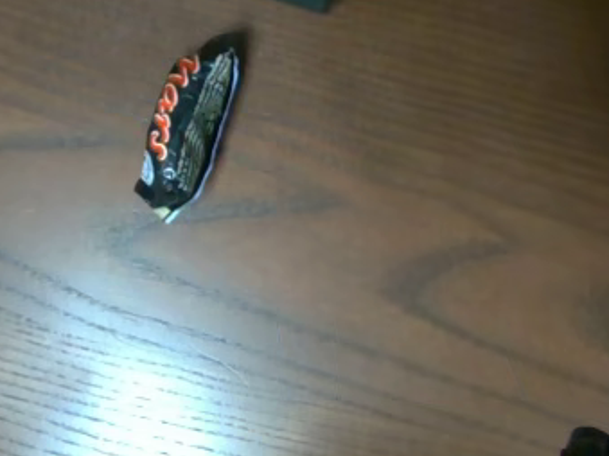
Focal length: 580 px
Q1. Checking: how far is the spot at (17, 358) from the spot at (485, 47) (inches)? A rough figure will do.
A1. 11

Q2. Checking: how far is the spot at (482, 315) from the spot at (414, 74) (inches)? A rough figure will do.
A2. 5

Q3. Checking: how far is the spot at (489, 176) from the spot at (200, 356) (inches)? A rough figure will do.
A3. 6

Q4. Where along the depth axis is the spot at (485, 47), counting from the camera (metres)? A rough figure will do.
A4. 0.27

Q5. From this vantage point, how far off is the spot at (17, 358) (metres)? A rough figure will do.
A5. 0.28

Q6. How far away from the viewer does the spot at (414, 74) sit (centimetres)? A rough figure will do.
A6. 27

